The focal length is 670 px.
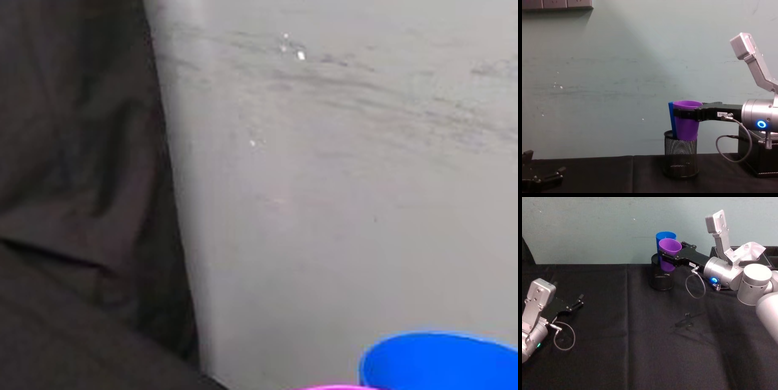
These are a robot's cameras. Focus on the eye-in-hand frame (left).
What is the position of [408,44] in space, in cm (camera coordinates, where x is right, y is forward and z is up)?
(13.6, 61.4, 13.5)

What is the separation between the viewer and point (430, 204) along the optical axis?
2.096ft

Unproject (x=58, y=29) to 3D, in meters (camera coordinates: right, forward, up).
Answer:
(-0.210, 0.733, 0.172)

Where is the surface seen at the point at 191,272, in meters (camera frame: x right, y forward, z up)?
(-0.101, 1.017, -0.119)

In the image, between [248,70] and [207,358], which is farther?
[207,358]

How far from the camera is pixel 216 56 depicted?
2.733 ft

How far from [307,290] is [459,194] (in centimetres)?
27.0

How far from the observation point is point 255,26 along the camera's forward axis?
0.77 meters

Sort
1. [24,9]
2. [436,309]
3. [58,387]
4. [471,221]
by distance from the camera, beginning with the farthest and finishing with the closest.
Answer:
1. [24,9]
2. [436,309]
3. [471,221]
4. [58,387]

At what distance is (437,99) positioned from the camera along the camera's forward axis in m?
0.60

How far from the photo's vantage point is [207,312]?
3.343ft

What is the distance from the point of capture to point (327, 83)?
0.70 metres

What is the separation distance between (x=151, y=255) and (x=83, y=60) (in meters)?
0.24

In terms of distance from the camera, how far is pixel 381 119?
66.0cm

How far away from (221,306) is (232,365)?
10.0 centimetres

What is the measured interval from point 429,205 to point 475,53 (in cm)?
15.1

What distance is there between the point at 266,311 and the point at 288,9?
393mm

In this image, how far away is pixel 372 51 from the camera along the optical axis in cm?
64.7

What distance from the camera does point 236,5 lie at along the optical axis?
781 mm

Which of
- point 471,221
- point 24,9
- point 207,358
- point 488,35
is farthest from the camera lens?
point 207,358

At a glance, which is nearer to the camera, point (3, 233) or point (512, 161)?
point (512, 161)

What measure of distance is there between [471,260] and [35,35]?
498 mm

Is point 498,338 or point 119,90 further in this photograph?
point 119,90
